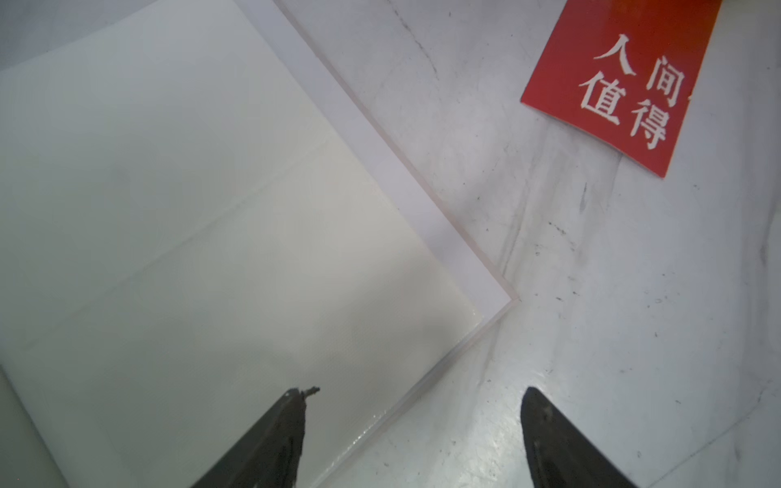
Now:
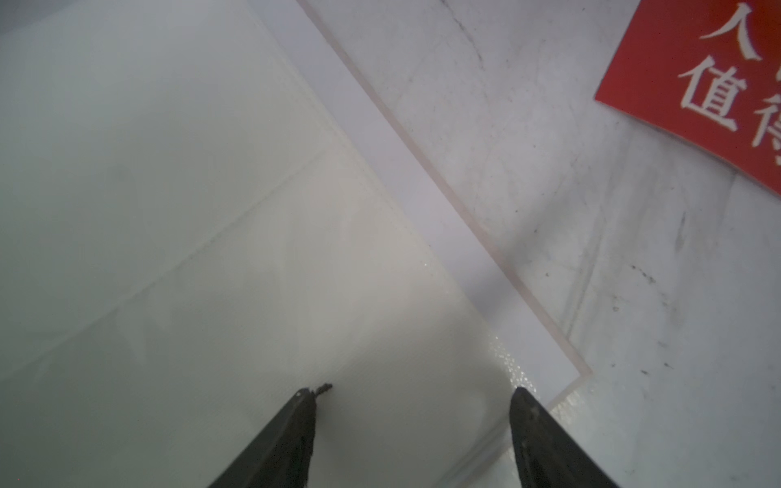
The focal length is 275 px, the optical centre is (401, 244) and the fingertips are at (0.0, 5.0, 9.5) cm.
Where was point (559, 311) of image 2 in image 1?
[497, 256]
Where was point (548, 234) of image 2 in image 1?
[487, 200]
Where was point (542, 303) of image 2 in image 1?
[484, 251]
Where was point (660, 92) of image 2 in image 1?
[566, 96]
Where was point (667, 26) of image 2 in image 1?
[571, 50]
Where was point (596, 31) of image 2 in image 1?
[521, 52]
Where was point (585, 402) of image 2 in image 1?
[516, 321]
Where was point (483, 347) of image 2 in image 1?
[441, 284]
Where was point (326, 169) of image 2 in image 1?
[319, 155]
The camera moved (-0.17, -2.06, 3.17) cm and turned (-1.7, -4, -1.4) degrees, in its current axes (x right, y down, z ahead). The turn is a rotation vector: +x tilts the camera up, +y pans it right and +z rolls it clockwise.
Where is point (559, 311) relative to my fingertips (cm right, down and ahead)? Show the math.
In image 1: (497, 256)
Lens distortion: small
Without the rotation = (497, 256) rotated by (1.7, 4, 1.4) degrees = (519, 251)
Parallax in y = 251 - 311 = -60 px
Pixels from centre = 251 - 244 = 7 px
Depth = (focal length * move down - pixels from centre * move ahead) / parallax = (275 * (-2.06) - 7 * 3.17) / (-60) = (-566.5 - 22.19) / (-60) = -588.69 / (-60) = 9.8 cm
Right of the camera: about 5.6 cm
Down from the camera: about 2.2 cm
From the fingertips = (right, down, depth) - fingertips = (5.6, 2.2, 9.8) - (0.0, 5.0, 9.5) = (5.6, -2.8, 0.3) cm
Between the fingers? no
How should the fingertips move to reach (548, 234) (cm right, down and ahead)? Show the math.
In image 1: (487, 200)
Lens distortion: small
Without the rotation = (487, 200) rotated by (1.7, 4, 1.4) degrees = (510, 193)
Parallax in y = 193 - 234 = -41 px
Pixels from centre = 193 - 244 = -51 px
Depth = (focal length * move down - pixels from centre * move ahead) / parallax = (275 * (-2.06) - (-51) * 3.17) / (-41) = (-566.5 - (-161.67)) / (-41) = -404.83 / (-41) = 9.9 cm
Right of the camera = (x - centre x) * depth / focal length = (548 - 401) * 9.9 / 275 = 5.3 cm
Down from the camera = (y - centre y) * depth / focal length = (234 - 244) * 9.9 / 275 = -0.4 cm
From the fingertips = (right, down, depth) - fingertips = (5.3, -0.4, 9.9) - (0.0, 5.0, 9.5) = (5.3, -5.4, 0.4) cm
Between the fingers? no
